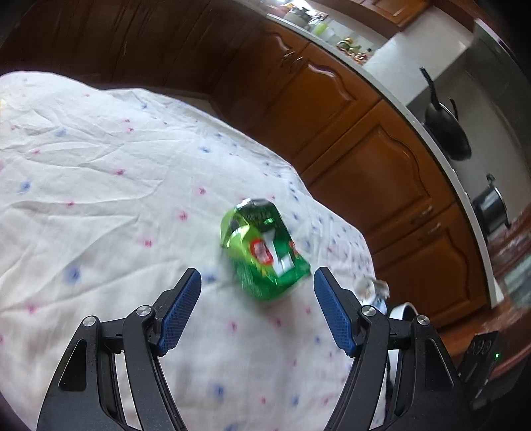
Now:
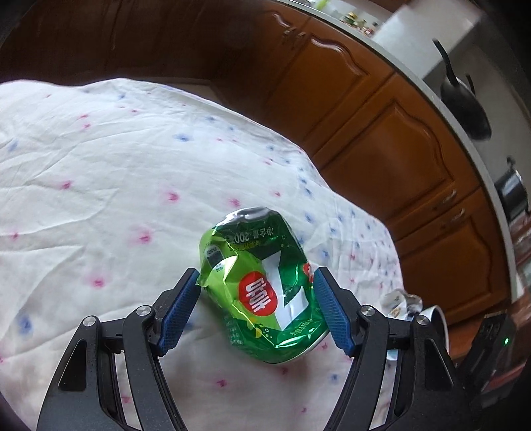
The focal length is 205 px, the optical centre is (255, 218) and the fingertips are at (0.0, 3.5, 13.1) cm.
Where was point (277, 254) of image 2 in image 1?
[272, 231]
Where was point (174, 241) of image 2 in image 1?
[203, 221]
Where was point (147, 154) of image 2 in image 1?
[182, 158]
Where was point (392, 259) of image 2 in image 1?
[365, 257]
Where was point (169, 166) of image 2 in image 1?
[198, 169]
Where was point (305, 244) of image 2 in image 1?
[292, 234]
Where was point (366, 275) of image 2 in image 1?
[341, 265]
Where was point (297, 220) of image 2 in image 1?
[287, 217]
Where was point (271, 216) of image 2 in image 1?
[270, 206]
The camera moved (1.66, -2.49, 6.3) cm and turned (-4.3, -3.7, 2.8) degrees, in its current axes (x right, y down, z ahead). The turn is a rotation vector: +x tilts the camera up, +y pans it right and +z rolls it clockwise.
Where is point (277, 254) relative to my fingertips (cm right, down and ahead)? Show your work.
Same point in image 1: (272, 231)
Lens distortion: small
With the camera's turn undone = (272, 231) rotated by (4.3, 3.7, -2.8) degrees = (286, 214)
Disparity in y = 214 - 254 = -40 px
Pixels from centre = 214 - 218 = -4 px
Depth = (focal length × move down - pixels from centre × move ahead) / disparity = (205 × (-2.49) - (-4) × 6.3) / (-40) = (-510.45 - (-25.2)) / (-40) = -485.25 / (-40) = 12.1 cm
Right of the camera = (x - centre x) × depth / focal length = (277 - 255) × 12.1 / 205 = 1.3 cm
Down from the camera = (y - centre y) × depth / focal length = (254 - 218) × 12.1 / 205 = 2.1 cm
From the fingertips = (right, down, depth) - fingertips = (1.3, 2.1, 12.1) - (0.0, 3.5, 13.1) = (1.3, -1.4, -1.0) cm
Between the fingers? maybe
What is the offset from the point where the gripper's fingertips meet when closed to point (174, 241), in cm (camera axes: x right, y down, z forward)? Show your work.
Same point in image 1: (203, 221)
Lens distortion: small
With the camera's turn undone = (203, 221) rotated by (4.3, 3.7, -2.8) degrees = (217, 208)
Disparity in x = 217 - 174 = 43 px
Pixels from centre = 217 - 255 = -38 px
Depth = (focal length × move right - pixels from centre × move ahead) / disparity = (205 × 1.66 - (-38) × 6.3) / 43 = (340.3 - (-239.4)) / 43 = 579.7 / 43 = 13.5 cm
Right of the camera ≈ -5.7 cm
Down from the camera ≈ 1.7 cm
From the fingertips = (right, down, depth) - fingertips = (-5.7, 1.7, 13.5) - (0.0, 3.5, 13.1) = (-5.7, -1.8, 0.4) cm
Between the fingers? no
